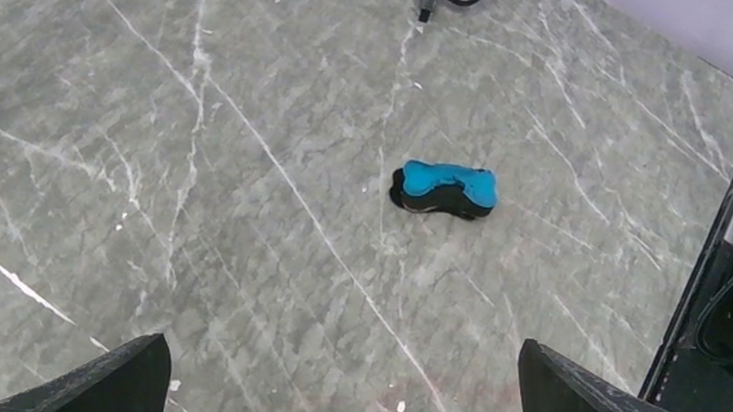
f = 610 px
1. What's the approach-axis offset to the blue-and-black eraser from the fingertips (cm)? Leave out the unit.
26.5
2. Does reaching the blue-and-black eraser mean moving the hand left or right?
right
